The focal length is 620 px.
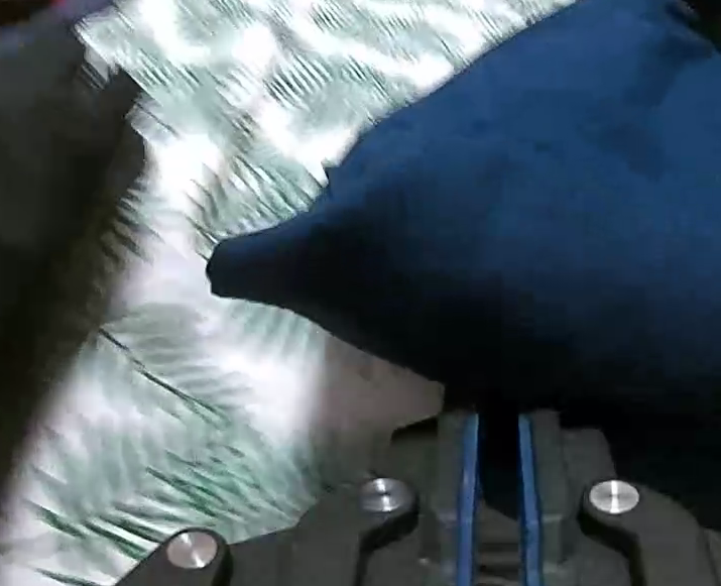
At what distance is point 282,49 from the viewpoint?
0.543 metres

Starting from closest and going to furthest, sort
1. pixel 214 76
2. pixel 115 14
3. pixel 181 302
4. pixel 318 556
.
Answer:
pixel 318 556
pixel 181 302
pixel 214 76
pixel 115 14

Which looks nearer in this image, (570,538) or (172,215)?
(570,538)

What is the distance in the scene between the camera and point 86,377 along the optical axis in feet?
0.788

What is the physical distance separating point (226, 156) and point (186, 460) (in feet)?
0.716

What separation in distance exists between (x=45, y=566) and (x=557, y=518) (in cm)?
17.3

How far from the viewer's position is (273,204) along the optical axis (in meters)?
0.365

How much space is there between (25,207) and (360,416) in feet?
0.501

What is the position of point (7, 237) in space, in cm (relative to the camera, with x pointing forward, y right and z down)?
(19.6, -12.8, -1.5)

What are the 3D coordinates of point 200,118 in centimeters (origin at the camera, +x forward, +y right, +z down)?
(42.1, -11.8, -11.9)

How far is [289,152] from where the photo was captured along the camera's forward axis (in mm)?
406

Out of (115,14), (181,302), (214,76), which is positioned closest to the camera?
(181,302)

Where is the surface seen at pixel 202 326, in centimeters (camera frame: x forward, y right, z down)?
(28.0, -7.3, 1.6)

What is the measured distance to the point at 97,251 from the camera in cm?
29.8

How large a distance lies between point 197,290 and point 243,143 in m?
0.158

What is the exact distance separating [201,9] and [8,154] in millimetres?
507

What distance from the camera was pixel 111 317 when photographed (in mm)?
270

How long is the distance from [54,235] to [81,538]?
0.378 ft

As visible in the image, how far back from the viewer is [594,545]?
74 mm

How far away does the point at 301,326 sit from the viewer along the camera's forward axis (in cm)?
29.0

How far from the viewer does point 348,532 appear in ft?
0.257

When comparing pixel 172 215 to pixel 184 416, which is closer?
pixel 184 416

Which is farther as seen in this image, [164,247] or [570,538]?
[164,247]
